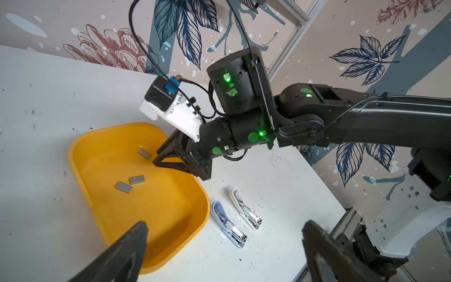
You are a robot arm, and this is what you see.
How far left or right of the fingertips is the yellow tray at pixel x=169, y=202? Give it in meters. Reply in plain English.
Measured sideways from the fingers, the position of the yellow tray at pixel x=169, y=202 is 0.112 meters left.
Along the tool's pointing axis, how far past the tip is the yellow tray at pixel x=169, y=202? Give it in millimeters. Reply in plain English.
Measured along the approach axis, the fingertips are short of the yellow tray at pixel x=169, y=202 by 183 millimeters.
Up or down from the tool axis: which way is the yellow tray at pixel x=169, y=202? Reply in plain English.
To aim directly at the yellow tray at pixel x=169, y=202, the end effector must shift, in its own frame, down.
